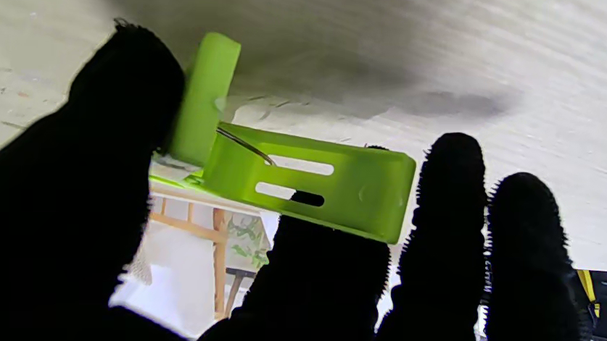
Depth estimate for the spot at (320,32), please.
4.0in
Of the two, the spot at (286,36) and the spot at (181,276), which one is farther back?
the spot at (181,276)
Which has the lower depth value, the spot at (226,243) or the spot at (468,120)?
the spot at (468,120)
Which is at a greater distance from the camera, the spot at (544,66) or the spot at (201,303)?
the spot at (201,303)
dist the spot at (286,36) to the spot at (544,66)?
2.6in
